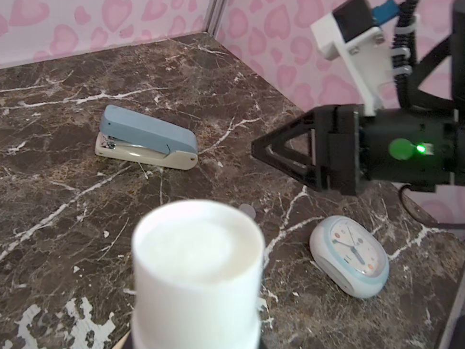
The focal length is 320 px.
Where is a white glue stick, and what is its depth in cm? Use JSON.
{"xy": [196, 288], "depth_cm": 4.9}
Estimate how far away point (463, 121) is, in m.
0.22
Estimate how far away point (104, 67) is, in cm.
62.4
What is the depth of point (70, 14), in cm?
60.6
